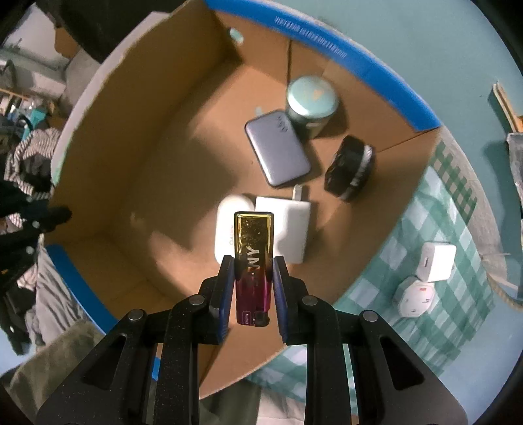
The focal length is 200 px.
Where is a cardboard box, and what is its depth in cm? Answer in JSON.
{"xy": [155, 141], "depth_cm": 21.5}
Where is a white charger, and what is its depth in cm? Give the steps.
Location: (291, 213)
Edge pixels: (280, 198), (299, 263)
Size in the image = √((299 − 280)² + (263 − 198)²) = 68 px
Actual size ≈ 6.2 cm
Depth = focal length × actual size / size in the image = 200 × 6.2 / 68 = 18.2 cm
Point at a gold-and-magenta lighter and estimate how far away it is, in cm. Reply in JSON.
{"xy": [253, 228], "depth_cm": 11.1}
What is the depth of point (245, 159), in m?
0.207
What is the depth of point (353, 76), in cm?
11.0
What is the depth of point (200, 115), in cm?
20.9
